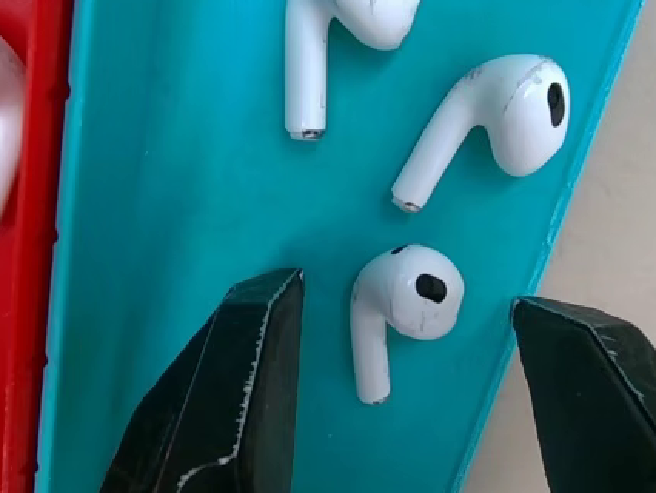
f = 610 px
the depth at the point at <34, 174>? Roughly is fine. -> 7 centimetres from the camera.
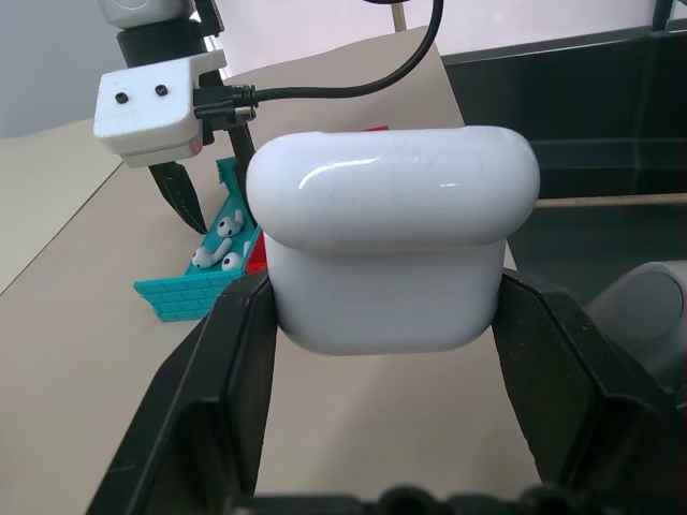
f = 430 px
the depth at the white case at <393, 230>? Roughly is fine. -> 7 centimetres from the camera.
